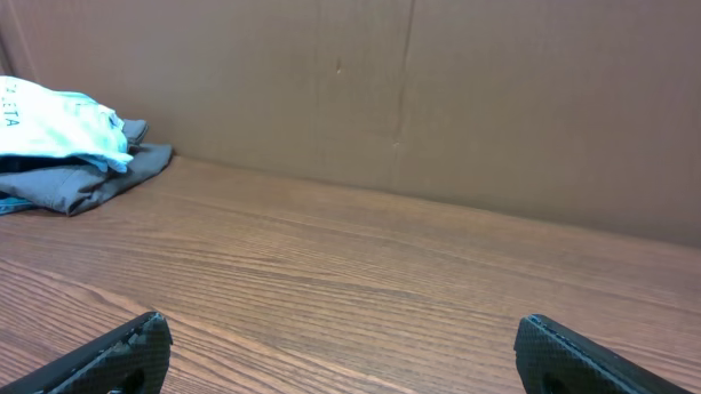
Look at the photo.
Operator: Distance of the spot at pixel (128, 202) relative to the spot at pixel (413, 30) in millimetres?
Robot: 492 millimeters
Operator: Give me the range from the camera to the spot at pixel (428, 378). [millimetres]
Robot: 308 millimeters
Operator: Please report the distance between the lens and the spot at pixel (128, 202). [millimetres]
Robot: 556 millimeters
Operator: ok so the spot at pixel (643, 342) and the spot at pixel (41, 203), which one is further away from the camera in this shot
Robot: The spot at pixel (41, 203)
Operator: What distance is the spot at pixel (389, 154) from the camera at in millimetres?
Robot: 618 millimeters
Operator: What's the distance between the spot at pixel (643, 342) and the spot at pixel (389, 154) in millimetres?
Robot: 397 millimeters
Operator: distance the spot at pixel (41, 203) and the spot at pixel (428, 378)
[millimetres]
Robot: 542 millimeters
